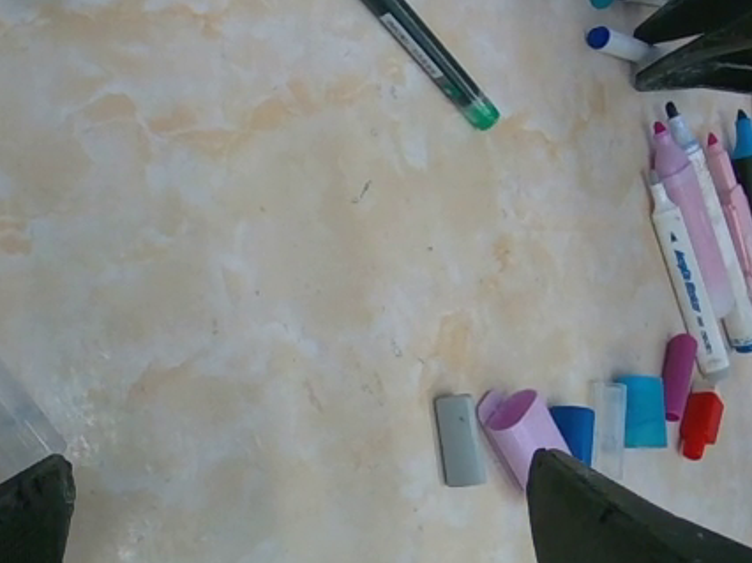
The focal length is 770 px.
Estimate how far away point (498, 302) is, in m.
0.29
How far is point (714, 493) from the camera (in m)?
0.39
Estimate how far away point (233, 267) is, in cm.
21.1
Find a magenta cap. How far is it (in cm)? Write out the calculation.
Position in the image: (519, 424)
Opposite edges: (495, 447), (548, 412)
Apparent span = √((548 − 495)² + (447 − 412)²) = 64 px
Actual span ≈ 2.3 cm
Depth = focal length × actual span / apparent span = 770 × 2.3 / 64 = 27.7 cm
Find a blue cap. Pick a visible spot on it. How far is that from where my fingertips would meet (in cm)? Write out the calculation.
Where the fingertips would meet: at (305, 470), depth ≈ 14.9 cm
Blue cap: at (643, 387), depth ≈ 32.6 cm
Forward = object depth − fingertip depth = 32.6 − 14.9 = 17.7 cm
Right of the fingertips ≈ 14.5 cm
Down from the fingertips ≈ -1.2 cm
Total distance = √(forward² + right² + down²) = √(17.7² + 14.5² + (-1.2)²) = 22.9 cm
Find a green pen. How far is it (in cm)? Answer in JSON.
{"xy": [431, 52], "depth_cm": 26.3}
